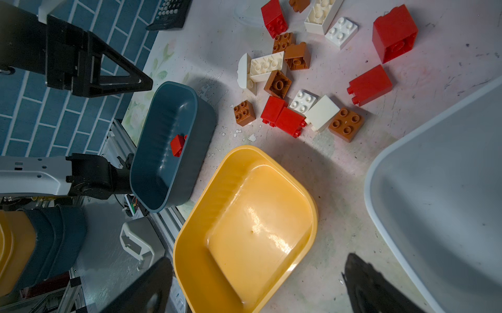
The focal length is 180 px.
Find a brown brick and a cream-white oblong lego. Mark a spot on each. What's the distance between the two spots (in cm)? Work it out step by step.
Brown brick: at (243, 110), depth: about 32.2 cm
Cream-white oblong lego: at (342, 31), depth: about 25.9 cm
Offset in the image plane: about 17.4 cm
Depth offset = 32.2 - 25.9 = 6.3 cm
Straight-line distance = sqrt(offset in the image plane^2 + depth offset^2) = sqrt(17.4^2 + 6.3^2) = 18.5 cm
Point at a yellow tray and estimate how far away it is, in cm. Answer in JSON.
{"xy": [246, 236], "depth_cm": 30.4}
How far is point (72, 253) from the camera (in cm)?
61.7
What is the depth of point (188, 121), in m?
0.427
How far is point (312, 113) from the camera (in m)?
0.262
